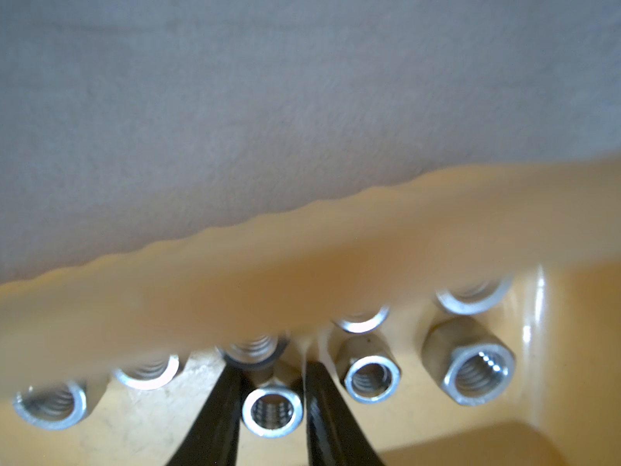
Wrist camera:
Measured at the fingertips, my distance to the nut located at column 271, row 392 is 1.0 cm.
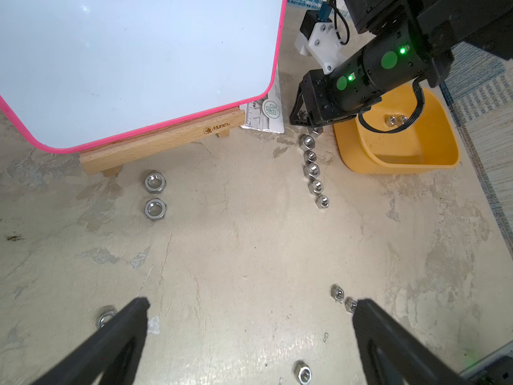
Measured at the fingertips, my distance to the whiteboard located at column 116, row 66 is 21.5 cm.
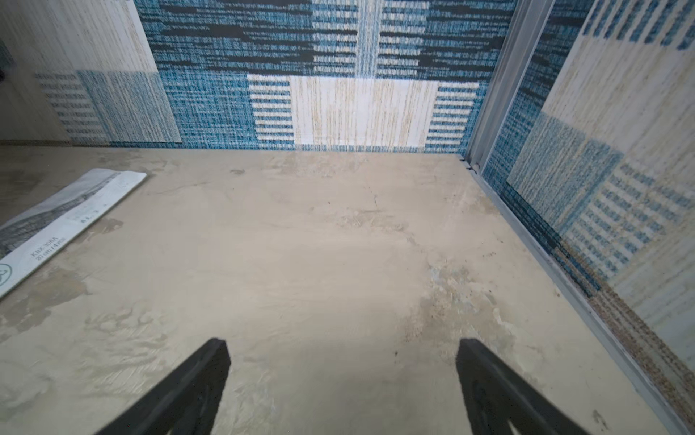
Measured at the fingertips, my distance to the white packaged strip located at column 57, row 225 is 36.2 cm.
